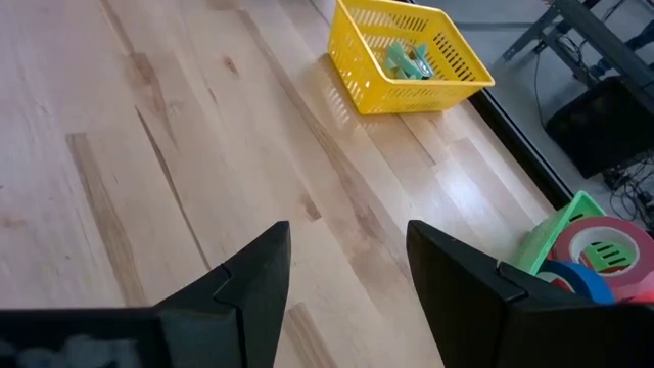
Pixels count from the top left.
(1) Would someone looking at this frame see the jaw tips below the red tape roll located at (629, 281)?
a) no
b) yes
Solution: a
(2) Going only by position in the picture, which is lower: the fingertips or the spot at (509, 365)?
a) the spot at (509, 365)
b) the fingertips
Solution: a
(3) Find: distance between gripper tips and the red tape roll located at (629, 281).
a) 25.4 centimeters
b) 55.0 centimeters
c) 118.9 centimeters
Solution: a
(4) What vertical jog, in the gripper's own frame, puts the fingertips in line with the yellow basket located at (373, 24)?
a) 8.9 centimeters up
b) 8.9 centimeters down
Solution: a
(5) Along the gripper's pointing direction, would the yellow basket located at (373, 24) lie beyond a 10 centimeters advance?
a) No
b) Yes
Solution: b
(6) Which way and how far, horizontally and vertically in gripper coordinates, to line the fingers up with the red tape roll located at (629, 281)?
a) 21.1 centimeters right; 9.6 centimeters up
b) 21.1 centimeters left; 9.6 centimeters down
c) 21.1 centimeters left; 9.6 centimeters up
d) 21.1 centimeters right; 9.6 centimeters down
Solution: d
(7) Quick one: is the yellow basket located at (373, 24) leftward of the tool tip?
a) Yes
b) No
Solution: b
